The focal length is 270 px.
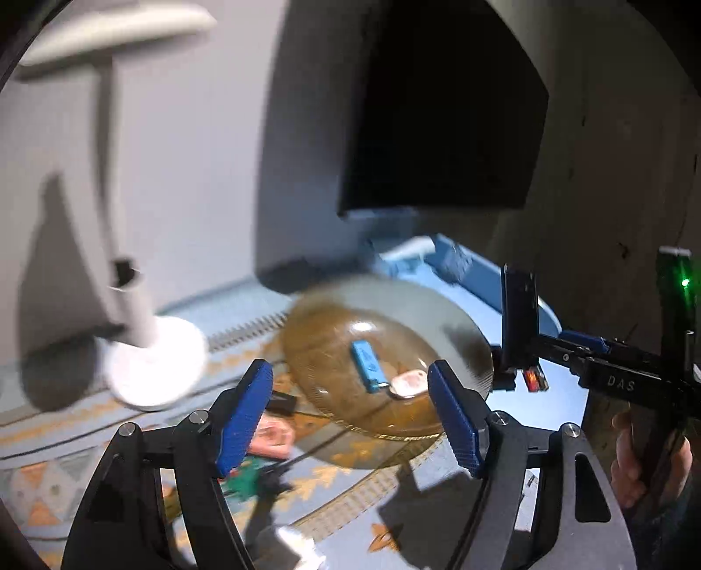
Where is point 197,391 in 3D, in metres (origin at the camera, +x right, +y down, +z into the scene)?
(-0.186, 0.122, 0.281)

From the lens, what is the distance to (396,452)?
265mm

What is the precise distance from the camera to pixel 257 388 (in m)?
0.098

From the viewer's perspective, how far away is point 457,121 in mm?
395

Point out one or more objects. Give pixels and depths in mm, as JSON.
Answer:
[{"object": "USB stick", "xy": [368, 366], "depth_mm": 347}]

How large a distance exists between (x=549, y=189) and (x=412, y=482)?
80.91 inches

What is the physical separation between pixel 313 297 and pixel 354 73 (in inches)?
14.75

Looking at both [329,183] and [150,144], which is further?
[329,183]

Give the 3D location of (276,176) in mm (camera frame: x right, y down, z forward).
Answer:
(-109, -179, 376)

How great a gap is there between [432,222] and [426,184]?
0.995 ft

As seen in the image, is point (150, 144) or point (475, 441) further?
point (150, 144)

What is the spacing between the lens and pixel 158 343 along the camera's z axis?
30.1 cm

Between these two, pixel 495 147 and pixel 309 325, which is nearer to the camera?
pixel 309 325

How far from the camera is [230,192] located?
0.344 meters

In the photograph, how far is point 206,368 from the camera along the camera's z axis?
31.1 centimetres

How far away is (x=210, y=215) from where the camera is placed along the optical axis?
1.127ft

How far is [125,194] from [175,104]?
0.131 m

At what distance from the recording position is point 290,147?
1.187 ft
